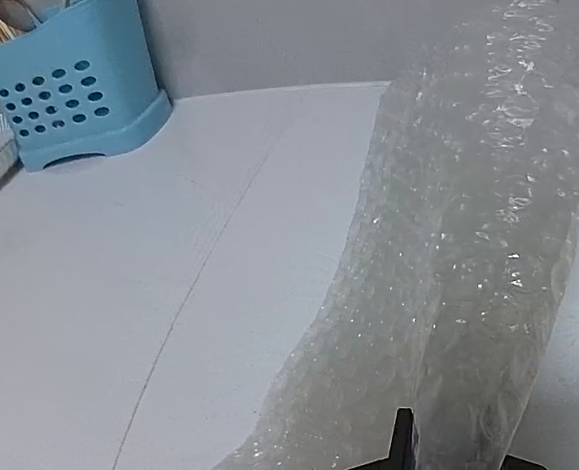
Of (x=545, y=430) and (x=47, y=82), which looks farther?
(x=47, y=82)

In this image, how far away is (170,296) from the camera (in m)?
0.272

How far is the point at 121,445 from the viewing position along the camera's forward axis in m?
0.211

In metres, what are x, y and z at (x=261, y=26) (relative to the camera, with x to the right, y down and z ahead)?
(-0.031, -0.166, 0.397)

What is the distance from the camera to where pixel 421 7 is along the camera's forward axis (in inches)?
13.66

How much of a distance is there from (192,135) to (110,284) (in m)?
0.154

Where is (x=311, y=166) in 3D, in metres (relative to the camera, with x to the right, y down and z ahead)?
(0.013, -0.043, 0.329)

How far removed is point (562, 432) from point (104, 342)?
22.3 cm

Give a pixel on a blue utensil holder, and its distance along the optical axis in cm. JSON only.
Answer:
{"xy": [73, 94], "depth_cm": 39.4}

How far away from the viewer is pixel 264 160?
350mm

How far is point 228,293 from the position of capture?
263 mm

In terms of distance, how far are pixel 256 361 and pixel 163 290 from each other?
79 mm

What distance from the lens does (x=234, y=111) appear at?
419 mm

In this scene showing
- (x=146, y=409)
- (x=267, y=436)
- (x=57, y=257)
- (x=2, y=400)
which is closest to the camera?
(x=267, y=436)

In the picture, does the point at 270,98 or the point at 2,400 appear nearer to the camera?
the point at 2,400

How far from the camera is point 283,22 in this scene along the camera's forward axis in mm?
389

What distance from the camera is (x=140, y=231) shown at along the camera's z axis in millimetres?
327

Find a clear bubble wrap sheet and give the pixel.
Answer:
(478, 254)

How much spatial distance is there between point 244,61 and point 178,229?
176 mm
